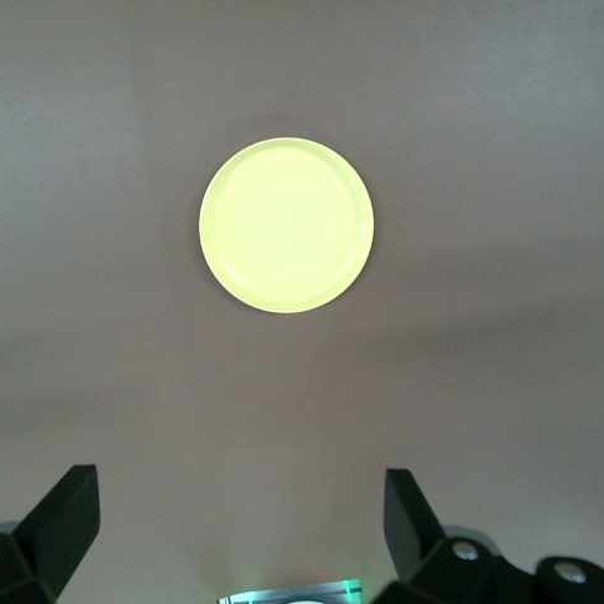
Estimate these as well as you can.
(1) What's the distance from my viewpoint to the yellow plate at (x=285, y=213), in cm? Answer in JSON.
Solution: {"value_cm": 52.4}
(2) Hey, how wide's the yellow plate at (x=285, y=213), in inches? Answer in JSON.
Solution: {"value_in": 7.3}
